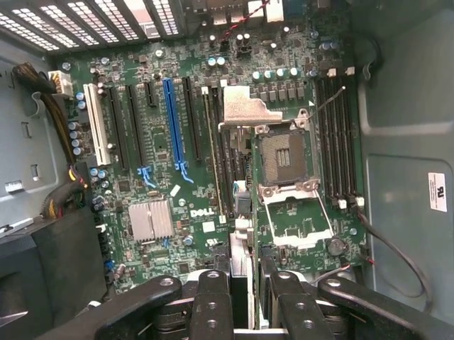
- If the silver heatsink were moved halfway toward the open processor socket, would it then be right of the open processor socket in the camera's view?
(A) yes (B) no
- B
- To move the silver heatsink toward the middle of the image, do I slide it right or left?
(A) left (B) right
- B
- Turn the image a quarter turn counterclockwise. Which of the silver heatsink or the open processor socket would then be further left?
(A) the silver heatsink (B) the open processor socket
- B
